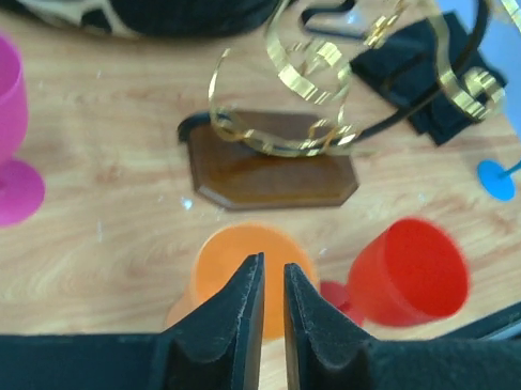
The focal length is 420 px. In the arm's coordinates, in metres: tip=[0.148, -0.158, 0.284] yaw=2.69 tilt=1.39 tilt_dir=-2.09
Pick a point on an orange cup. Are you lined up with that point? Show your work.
Orange cup: at (232, 243)
Spot straight below the gripper: (164, 377)
Offset right in the picture ≈ 0.014 m
Offset up in the picture ≈ 0.066 m
Picture right, in the arm's axes = (cos(yaw), sin(yaw)) = (cos(2.69), sin(2.69)) = (-0.900, 0.436)
Picture up, in the arm's axes = (-sin(yaw), cos(yaw)) = (-0.436, -0.900)
Move = offset right × picture right + offset up × picture up = 0.014 × (-0.900, 0.436) + 0.066 × (-0.436, -0.900) = (-0.041, -0.053) m
Goal = tip + move = (0.148, -0.158) + (-0.041, -0.053) = (0.107, -0.211) m
Length of the move = √((-0.041)² + (-0.053)²) = 0.067 m
Lined up (within 0.02 m)? 0.067 ≥ 0.02, so no
